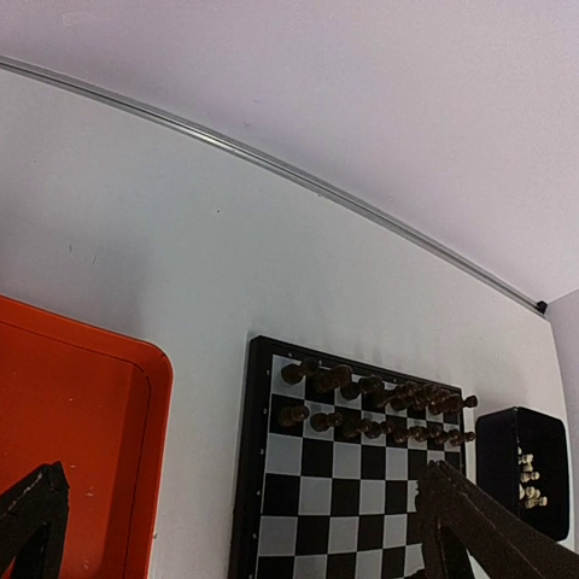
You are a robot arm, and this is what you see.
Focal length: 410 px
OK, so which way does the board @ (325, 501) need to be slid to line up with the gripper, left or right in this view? left
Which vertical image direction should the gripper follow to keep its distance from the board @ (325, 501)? up
